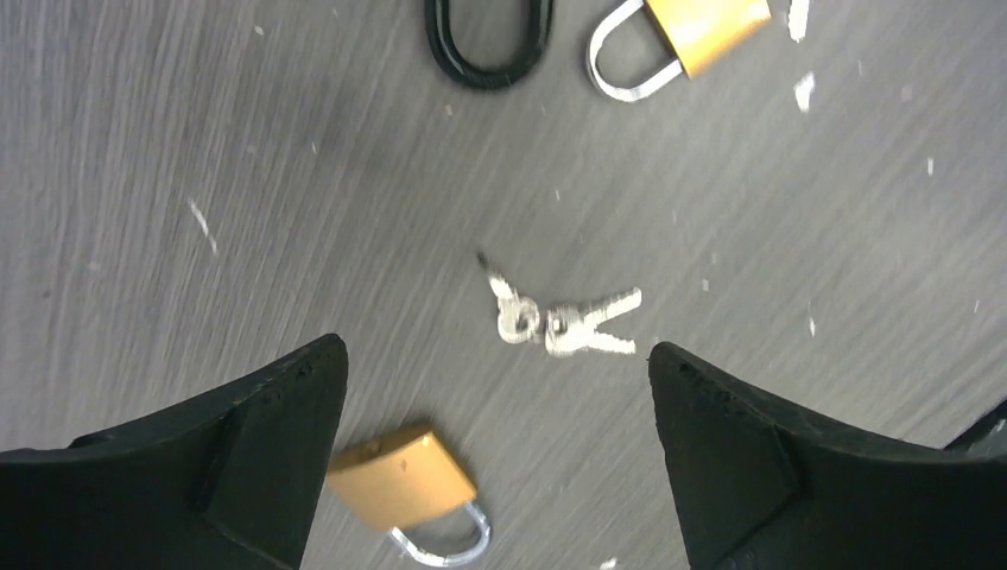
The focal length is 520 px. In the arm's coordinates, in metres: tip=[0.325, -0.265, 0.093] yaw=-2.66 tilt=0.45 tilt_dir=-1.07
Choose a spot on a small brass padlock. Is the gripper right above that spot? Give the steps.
Small brass padlock: at (689, 33)
Where the gripper would land: (499, 257)
Error right in the picture ≈ 0.063 m
Error up in the picture ≈ 0.084 m
Picture right, in the arm's axes = (cos(yaw), sin(yaw)) = (cos(-2.66), sin(-2.66)) = (-0.886, -0.463)
Picture up, in the arm's axes = (-sin(yaw), cos(yaw)) = (0.463, -0.886)
Move = error right × picture right + error up × picture up = 0.063 × (-0.886, -0.463) + 0.084 × (0.463, -0.886) = (-0.017, -0.104) m
New position = tip + move = (0.325, -0.265) + (-0.017, -0.104) = (0.308, -0.369) m
Length of the move = √((-0.017)² + (-0.104)²) = 0.105 m
Lined up (within 0.02 m)? 0.105 ≥ 0.02, so no
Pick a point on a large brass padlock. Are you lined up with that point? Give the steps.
Large brass padlock: at (398, 481)
Where the gripper would land: (499, 257)
Error right in the picture ≈ -0.051 m
Error up in the picture ≈ -0.117 m
Picture right, in the arm's axes = (cos(yaw), sin(yaw)) = (cos(-2.66), sin(-2.66)) = (-0.886, -0.463)
Picture up, in the arm's axes = (-sin(yaw), cos(yaw)) = (0.463, -0.886)
Move = error right × picture right + error up × picture up = -0.051 × (-0.886, -0.463) + (-0.117) × (0.463, -0.886) = (-0.009, 0.127) m
New position = tip + move = (0.325, -0.265) + (-0.009, 0.127) = (0.316, -0.138) m
Length of the move = √((-0.009)² + 0.127²) = 0.127 m
Lined up (within 0.02 m)? 0.127 ≥ 0.02, so no
